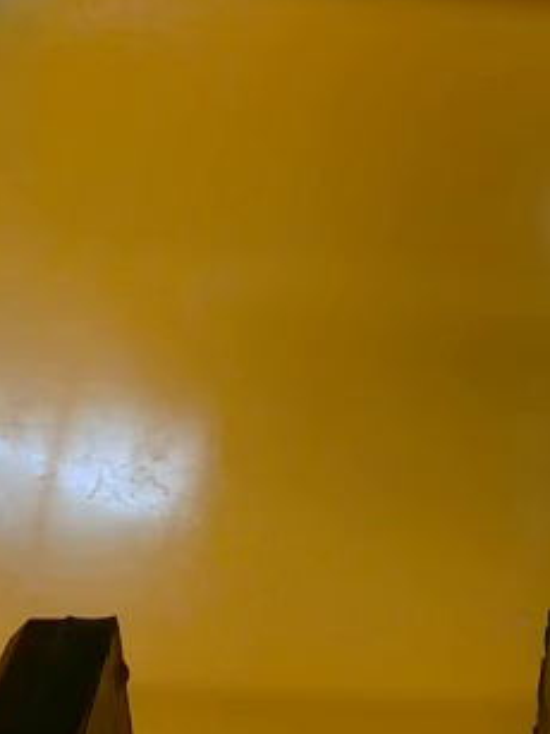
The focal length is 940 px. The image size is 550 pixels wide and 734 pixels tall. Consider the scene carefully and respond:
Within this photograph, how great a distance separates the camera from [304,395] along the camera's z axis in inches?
9.97

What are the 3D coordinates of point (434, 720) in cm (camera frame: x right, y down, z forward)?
(5.0, 10.9, 31.4)

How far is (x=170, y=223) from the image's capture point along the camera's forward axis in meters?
0.229

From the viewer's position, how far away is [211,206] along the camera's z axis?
226 mm

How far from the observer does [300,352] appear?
246mm

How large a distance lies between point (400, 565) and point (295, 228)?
4.32 inches

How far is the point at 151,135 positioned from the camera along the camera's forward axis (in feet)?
0.712

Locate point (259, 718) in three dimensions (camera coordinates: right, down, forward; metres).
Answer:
(-0.004, 0.107, 0.314)

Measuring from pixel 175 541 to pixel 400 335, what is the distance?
0.089 m

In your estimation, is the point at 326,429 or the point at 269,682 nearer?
the point at 326,429

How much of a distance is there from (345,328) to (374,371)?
0.049ft

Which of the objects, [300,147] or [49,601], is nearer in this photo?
[300,147]

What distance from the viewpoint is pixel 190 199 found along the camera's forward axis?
225mm

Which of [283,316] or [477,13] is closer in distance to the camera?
[477,13]

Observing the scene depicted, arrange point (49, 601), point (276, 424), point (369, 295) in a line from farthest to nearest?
point (49, 601) > point (276, 424) > point (369, 295)

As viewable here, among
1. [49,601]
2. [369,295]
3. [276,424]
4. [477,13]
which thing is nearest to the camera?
[477,13]

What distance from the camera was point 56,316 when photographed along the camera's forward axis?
0.243 meters

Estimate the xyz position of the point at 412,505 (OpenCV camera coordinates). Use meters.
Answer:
(0.039, 0.038, 0.271)

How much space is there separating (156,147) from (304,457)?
9.5 centimetres

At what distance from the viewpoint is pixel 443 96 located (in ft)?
0.690

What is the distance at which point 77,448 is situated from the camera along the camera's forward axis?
263 mm

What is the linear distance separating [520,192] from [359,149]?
0.041 m

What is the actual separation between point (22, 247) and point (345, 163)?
0.268 ft
